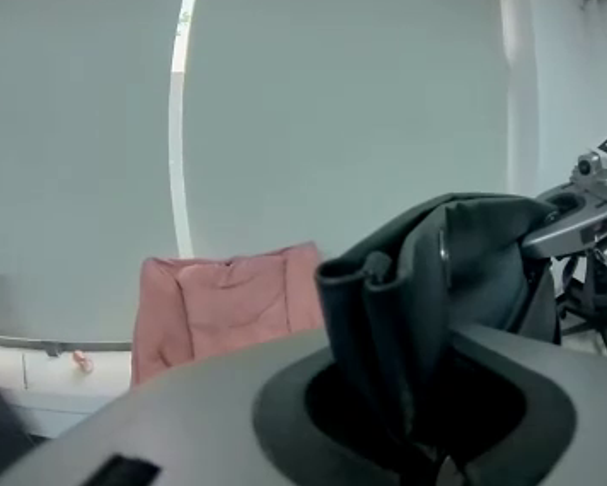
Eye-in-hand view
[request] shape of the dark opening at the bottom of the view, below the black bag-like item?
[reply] roughly oval, with rounded ends
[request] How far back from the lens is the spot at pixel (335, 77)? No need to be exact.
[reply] The spot at pixel (335, 77) has a depth from the camera of 0.96 meters.
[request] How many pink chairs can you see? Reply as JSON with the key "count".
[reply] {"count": 1}
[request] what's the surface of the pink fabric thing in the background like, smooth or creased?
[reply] It's creased, with visible folds and wrinkles in the fabric.
